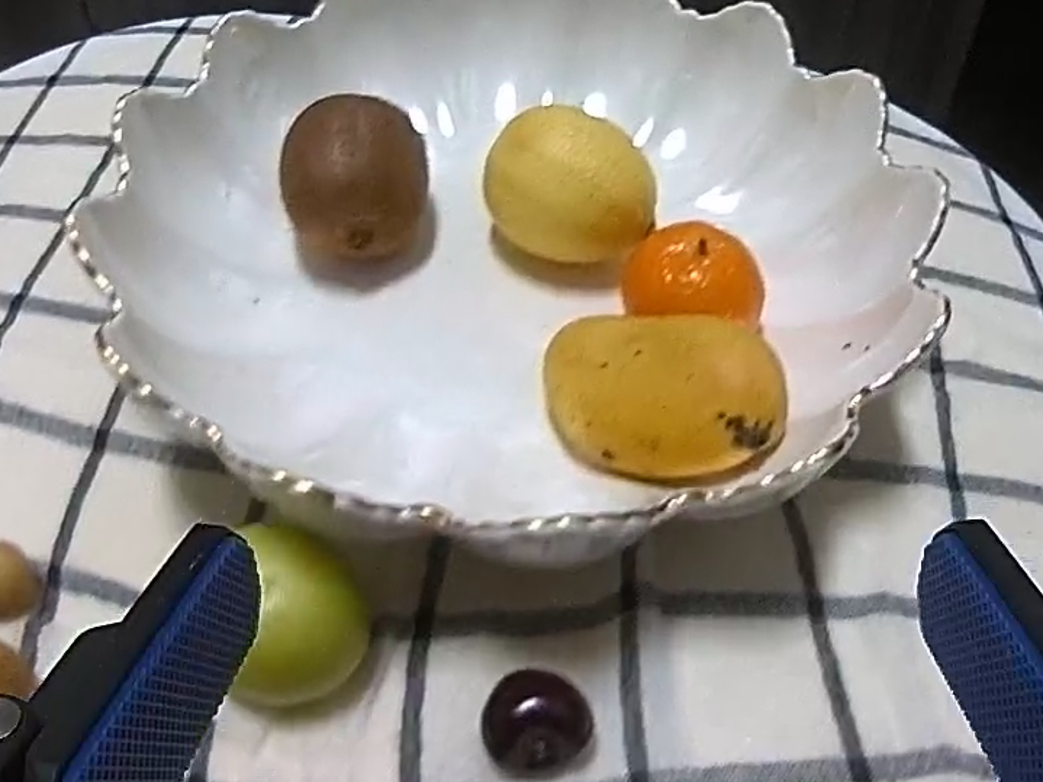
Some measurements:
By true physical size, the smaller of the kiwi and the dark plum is the dark plum.
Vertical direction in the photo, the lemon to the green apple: down.
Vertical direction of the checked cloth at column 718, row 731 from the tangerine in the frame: down
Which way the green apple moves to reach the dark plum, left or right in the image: right.
